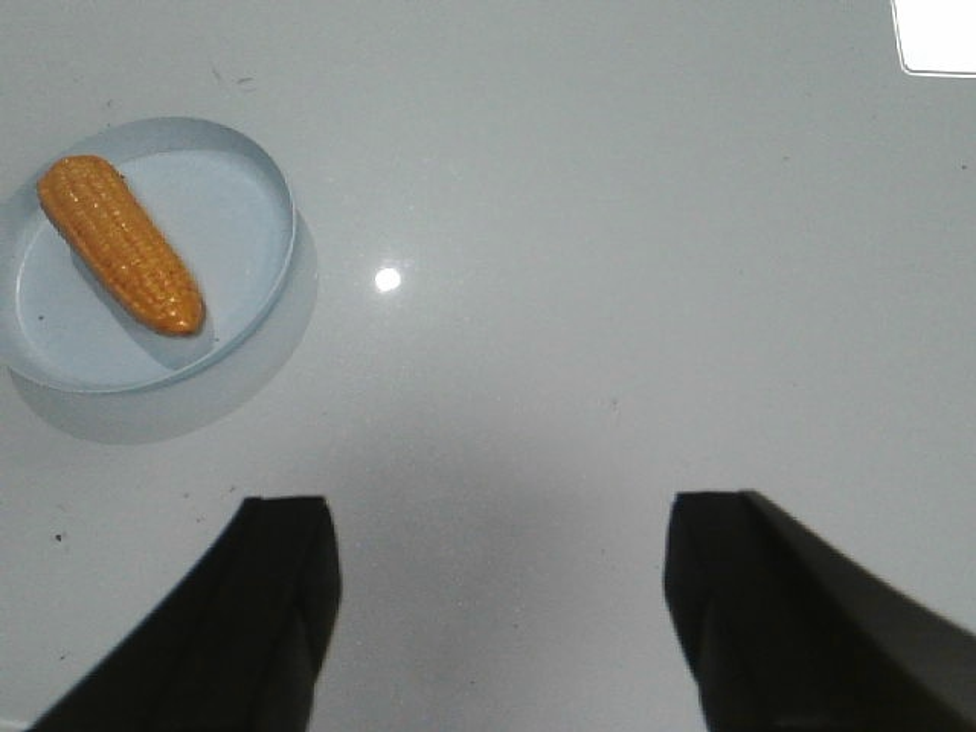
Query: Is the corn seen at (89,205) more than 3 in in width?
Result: no
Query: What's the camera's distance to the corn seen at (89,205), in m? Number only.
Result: 0.416
